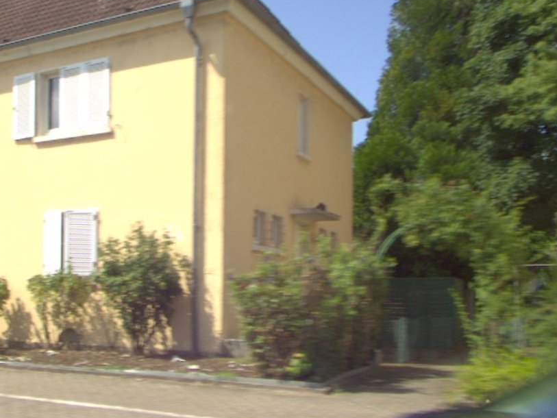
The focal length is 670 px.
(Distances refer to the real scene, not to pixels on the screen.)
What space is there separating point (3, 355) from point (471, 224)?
8.27 meters

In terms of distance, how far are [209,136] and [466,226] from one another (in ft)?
15.2

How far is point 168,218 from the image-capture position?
1241 cm

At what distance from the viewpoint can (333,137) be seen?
18283 millimetres

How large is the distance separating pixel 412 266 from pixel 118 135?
1105 centimetres

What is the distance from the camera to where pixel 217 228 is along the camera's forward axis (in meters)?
12.0

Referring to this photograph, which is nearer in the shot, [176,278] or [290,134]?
[176,278]

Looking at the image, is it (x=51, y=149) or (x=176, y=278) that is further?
(x=51, y=149)

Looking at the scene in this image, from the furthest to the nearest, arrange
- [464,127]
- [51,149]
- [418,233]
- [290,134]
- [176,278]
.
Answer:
1. [464,127]
2. [290,134]
3. [51,149]
4. [176,278]
5. [418,233]

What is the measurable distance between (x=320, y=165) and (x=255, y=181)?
4104 mm

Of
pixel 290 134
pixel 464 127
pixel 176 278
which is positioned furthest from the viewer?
pixel 464 127

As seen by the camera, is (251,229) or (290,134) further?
(290,134)

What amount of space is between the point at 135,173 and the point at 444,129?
460 inches

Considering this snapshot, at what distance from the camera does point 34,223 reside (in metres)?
13.6

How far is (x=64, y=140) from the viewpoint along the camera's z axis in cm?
1351

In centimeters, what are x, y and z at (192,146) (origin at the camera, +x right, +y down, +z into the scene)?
(-158, -109, 1236)

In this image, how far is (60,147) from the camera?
44.5 ft

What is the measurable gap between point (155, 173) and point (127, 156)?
762 millimetres

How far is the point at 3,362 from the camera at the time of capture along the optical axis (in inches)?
413

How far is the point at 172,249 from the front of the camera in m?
12.3

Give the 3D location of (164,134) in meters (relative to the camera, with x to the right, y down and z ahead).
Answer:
(-2.16, -1.34, 12.63)

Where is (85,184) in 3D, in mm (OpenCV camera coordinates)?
(-3854, -491, 13155)

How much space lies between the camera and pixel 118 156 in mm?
12992
